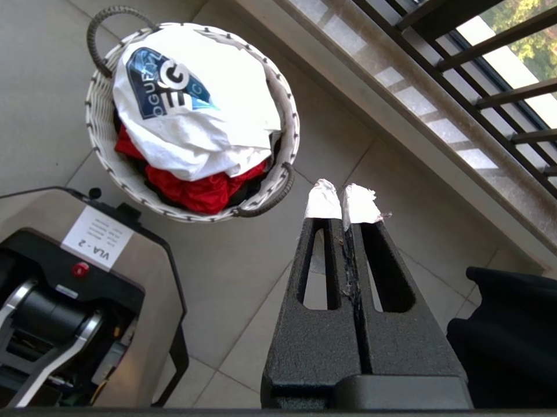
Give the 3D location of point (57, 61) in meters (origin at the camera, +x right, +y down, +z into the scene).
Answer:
(-0.649, -0.435, 1.151)

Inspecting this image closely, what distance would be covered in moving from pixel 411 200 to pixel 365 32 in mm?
607

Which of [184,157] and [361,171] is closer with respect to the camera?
[184,157]

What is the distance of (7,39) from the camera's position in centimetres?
113.3

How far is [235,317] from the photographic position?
1264 mm

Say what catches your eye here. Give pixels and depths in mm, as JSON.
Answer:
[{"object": "red garment", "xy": [196, 191], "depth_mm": 769}]

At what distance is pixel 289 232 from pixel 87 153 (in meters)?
0.665

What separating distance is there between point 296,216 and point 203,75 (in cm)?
64.5

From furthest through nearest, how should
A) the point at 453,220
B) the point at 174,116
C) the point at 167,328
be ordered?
the point at 453,220, the point at 167,328, the point at 174,116

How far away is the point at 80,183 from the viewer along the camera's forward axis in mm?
1165

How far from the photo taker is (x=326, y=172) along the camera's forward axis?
1.258 meters

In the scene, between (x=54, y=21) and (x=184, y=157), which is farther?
(x=54, y=21)

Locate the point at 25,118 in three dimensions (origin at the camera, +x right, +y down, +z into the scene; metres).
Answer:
(-0.735, -0.263, 1.145)

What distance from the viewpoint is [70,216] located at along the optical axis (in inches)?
33.56

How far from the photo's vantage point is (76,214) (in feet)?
2.804

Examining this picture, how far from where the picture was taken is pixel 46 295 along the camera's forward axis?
906 millimetres

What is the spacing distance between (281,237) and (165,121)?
0.665m

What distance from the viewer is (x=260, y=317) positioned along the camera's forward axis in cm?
127.6
